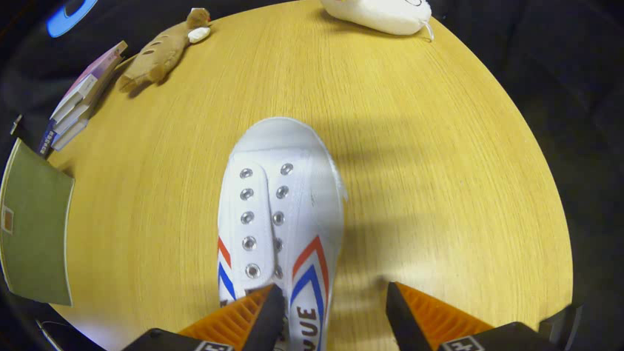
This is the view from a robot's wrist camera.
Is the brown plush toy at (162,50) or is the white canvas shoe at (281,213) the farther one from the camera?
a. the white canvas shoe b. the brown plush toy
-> b. the brown plush toy
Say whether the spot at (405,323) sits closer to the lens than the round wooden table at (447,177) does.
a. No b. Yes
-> b. Yes
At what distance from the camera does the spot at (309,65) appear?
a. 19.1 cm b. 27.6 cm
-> b. 27.6 cm
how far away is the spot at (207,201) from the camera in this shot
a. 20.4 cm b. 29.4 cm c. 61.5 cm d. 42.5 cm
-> a. 20.4 cm
